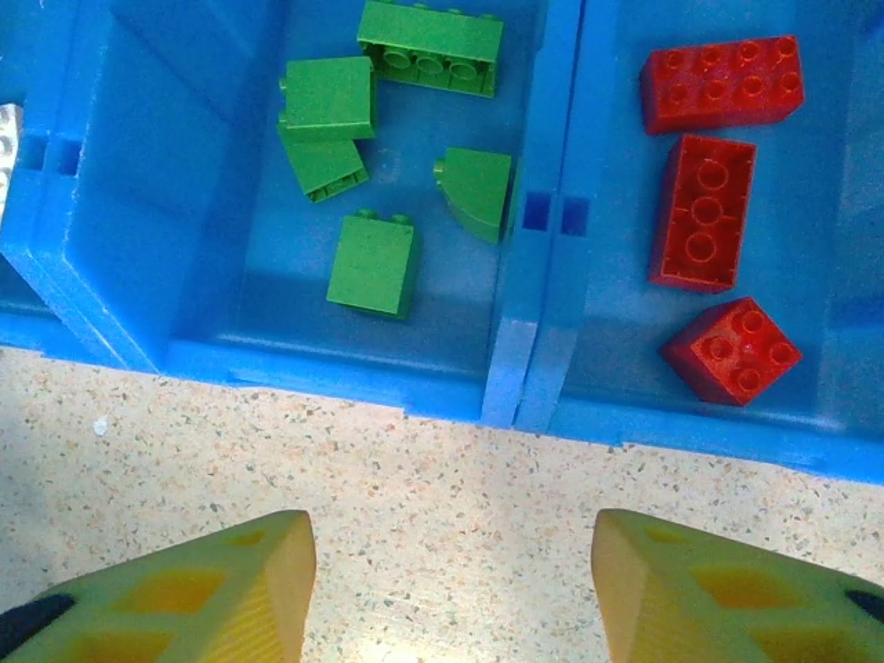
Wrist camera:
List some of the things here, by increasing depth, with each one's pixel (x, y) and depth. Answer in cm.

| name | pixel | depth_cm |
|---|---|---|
| blue plastic bin | [156, 206] | 19.8 |
| red toy brick | [732, 351] | 20.9 |
| green toy brick | [375, 267] | 23.1 |
| green toy brick | [474, 184] | 23.2 |
| red toy brick | [760, 80] | 23.4 |
| red toy brick | [707, 180] | 23.5 |
| green toy brick | [452, 50] | 23.6 |
| green toy brick | [330, 100] | 23.9 |
| blue plastic bin | [814, 254] | 24.7 |
| green toy brick | [322, 170] | 25.3 |

